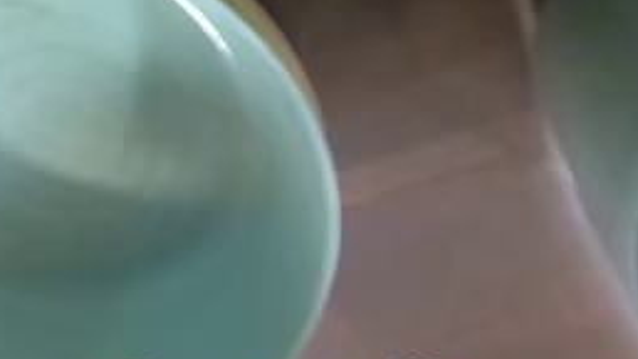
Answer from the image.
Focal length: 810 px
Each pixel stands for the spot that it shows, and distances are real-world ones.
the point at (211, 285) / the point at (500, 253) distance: 93 mm.
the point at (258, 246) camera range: 185 mm.
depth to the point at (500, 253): 241 mm.
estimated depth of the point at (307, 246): 163 mm.
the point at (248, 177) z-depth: 189 mm.
